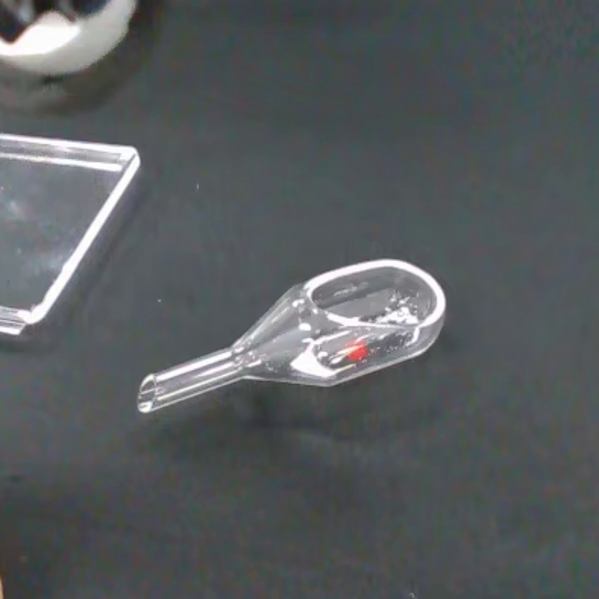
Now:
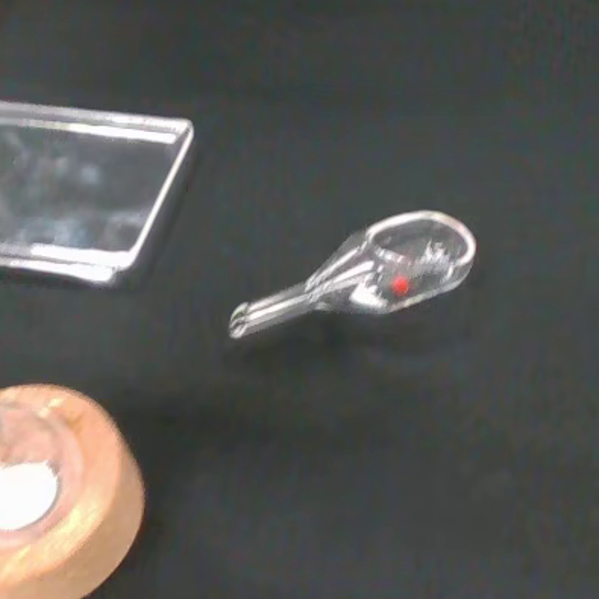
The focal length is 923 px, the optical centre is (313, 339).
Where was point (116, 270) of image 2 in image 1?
[25, 325]
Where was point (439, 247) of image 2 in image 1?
[403, 304]
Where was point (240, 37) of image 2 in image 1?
[210, 51]
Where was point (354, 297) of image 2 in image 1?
[295, 365]
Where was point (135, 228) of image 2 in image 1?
[54, 274]
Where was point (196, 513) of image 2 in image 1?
out of view
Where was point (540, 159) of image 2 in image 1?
[547, 192]
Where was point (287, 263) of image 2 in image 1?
[226, 317]
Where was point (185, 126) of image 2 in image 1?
[132, 153]
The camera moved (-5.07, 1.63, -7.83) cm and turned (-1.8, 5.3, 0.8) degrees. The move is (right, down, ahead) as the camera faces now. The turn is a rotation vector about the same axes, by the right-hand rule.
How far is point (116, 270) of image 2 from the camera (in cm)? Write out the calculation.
In image 1: (25, 325)
Lens distortion: small
Without the rotation = (25, 325) rotated by (1.8, -5.3, -0.8) degrees = (-72, 300)
Parallax in x = -72 − 116 = -188 px
Pixels from centre = -72 − 313 = -385 px
Depth = (focal length × move right − pixels from centre × move ahead) ÷ parallax = (923 × (-5.07) − (-385) × (-7.83)) ÷ (-188) = (-4679.61 − 3014.55) ÷ (-188) = -7694.16 ÷ (-188) = 40.9 cm
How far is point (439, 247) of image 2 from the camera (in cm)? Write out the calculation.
In image 1: (403, 304)
Lens distortion: small
Without the rotation = (403, 304) rotated by (1.8, -5.3, -0.8) degrees = (317, 274)
Parallax in x = 317 − 439 = -122 px
Pixels from centre = 317 − 313 = 4 px
Depth = (focal length × move right − pixels from centre × move ahead) ÷ parallax = (923 × (-5.07) − 4 × (-7.83)) ÷ (-122) = (-4679.61 − (-31.32)) ÷ (-122) = -4648.29 ÷ (-122) = 38.1 cm
